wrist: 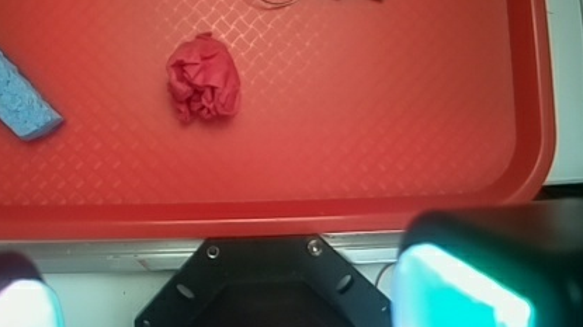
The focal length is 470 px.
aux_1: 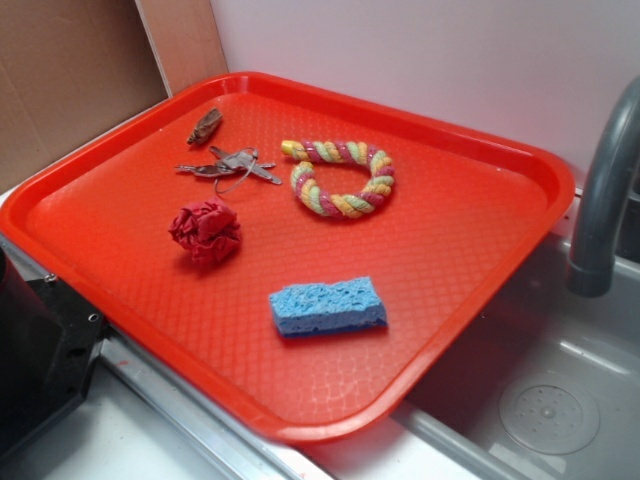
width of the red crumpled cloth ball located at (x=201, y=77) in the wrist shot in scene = 3.8 cm
